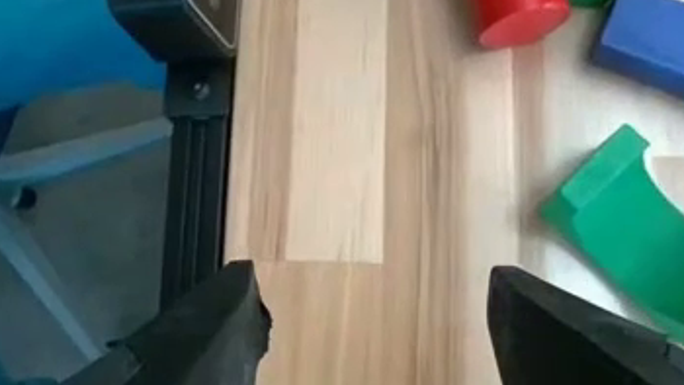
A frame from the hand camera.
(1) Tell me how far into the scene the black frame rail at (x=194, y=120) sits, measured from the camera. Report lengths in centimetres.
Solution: Approximately 22.5 cm
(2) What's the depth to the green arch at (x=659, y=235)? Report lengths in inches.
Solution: Approximately 7.6 in
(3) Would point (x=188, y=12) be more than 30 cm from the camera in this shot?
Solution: No
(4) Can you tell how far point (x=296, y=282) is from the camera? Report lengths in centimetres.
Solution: Approximately 21.3 cm
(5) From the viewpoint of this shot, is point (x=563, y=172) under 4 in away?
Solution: No
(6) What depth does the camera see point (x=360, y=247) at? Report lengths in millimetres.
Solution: Approximately 213 mm
